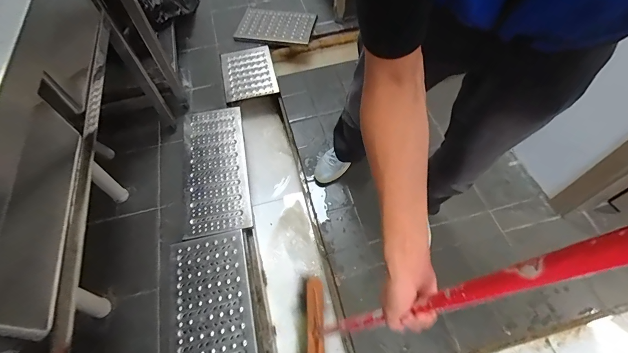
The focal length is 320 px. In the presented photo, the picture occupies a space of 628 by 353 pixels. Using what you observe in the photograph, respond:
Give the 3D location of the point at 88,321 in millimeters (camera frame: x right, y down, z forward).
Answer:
(-650, 418, 915)

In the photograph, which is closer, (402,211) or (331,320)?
(402,211)

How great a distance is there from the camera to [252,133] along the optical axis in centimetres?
132.3

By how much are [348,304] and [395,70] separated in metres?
0.791

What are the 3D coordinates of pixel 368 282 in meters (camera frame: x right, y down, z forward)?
(0.167, 0.325, 0.975)

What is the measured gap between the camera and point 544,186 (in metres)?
1.079

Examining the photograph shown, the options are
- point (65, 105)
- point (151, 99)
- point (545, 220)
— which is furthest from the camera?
point (151, 99)

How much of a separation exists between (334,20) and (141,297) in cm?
144.8

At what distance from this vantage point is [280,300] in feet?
3.469

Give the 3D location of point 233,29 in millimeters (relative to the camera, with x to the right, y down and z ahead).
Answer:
(-390, -710, 1527)

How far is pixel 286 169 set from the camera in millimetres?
1382

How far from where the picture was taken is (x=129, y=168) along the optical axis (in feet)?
3.965

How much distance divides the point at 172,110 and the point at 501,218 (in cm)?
130.5

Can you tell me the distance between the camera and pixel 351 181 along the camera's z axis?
1.150 meters

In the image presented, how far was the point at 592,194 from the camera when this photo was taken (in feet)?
3.031

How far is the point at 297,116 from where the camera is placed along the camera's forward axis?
4.290 ft

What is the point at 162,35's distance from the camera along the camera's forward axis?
1297 mm

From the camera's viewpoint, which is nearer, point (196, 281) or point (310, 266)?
point (196, 281)

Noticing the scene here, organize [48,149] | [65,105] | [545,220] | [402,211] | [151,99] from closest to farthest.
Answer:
[402,211] < [65,105] < [48,149] < [545,220] < [151,99]

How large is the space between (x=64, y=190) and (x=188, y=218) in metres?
0.448

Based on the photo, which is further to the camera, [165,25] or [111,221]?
[165,25]

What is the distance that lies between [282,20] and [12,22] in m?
1.318

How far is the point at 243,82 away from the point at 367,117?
3.890 feet
